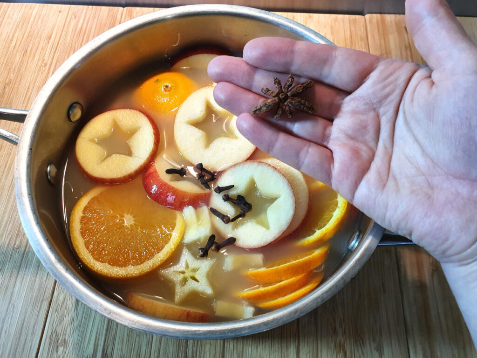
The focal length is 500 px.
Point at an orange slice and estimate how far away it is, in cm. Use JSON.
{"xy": [123, 231], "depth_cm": 33.3}
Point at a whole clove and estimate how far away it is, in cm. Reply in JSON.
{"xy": [238, 202], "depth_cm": 32.9}
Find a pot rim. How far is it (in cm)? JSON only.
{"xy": [97, 296], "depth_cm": 28.5}
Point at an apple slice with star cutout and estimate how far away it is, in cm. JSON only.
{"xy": [209, 133], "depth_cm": 37.1}
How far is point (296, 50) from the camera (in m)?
0.32
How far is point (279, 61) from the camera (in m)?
0.33
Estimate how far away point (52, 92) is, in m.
0.34
